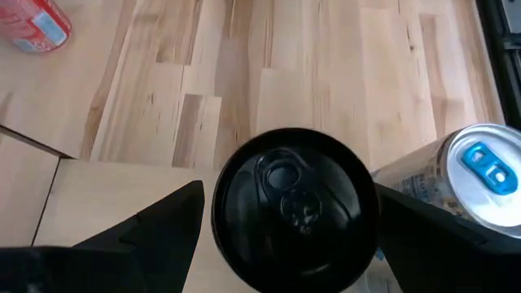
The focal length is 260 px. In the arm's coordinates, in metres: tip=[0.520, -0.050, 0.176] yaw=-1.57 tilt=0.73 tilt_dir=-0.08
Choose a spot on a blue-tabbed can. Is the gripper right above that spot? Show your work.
Blue-tabbed can: pixel (477, 166)
Spot straight below the gripper: (291, 191)
Error right in the image ≈ 0.086 m
Error up in the image ≈ 0.013 m
Image right, in the arm's axes = (cos(yaw), sin(yaw)) = (cos(-1.57), sin(-1.57)) = (0.001, -1.000)
Image up, in the arm's axes = (-sin(yaw), cos(yaw)) = (1.000, 0.001)
Move = error right × image right + error up × image up = 0.086 × (0.001, -1.000) + 0.013 × (1.000, 0.001) = (0.013, -0.086) m
New position = tip + move = (0.520, -0.050) + (0.013, -0.086) = (0.533, -0.136) m
Length of the move = √(0.013² + (-0.086)²) = 0.087 m
Lined up (within 0.02 m)? 0.087 ≥ 0.02, so no
